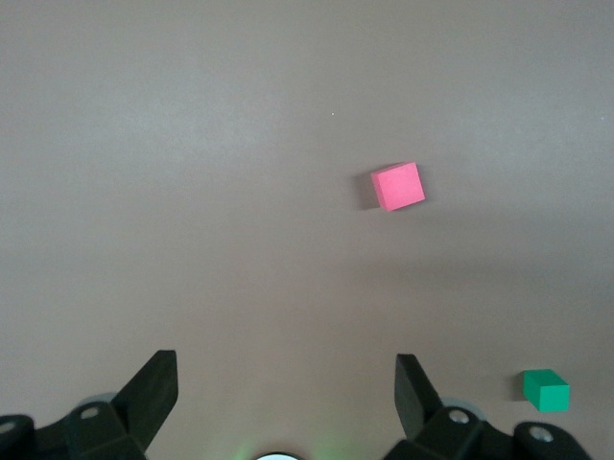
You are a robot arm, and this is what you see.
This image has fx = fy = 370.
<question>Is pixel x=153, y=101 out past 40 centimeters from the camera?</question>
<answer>Yes.</answer>
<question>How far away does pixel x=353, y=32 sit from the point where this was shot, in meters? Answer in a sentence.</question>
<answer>Relative to the camera, pixel x=353, y=32 sits at a depth of 0.578 meters.</answer>
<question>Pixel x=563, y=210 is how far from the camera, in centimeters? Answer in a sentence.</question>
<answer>From the lens, pixel x=563, y=210 is about 62.3 centimeters away.</answer>
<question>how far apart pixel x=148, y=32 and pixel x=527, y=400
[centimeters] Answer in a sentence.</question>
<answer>The segment joining pixel x=148, y=32 and pixel x=527, y=400 has a length of 92.1 centimeters.</answer>
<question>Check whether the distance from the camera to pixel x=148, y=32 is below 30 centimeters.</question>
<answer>No.</answer>
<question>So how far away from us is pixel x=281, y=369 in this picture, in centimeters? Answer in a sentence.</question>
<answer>From the lens, pixel x=281, y=369 is about 68.6 centimeters away.</answer>
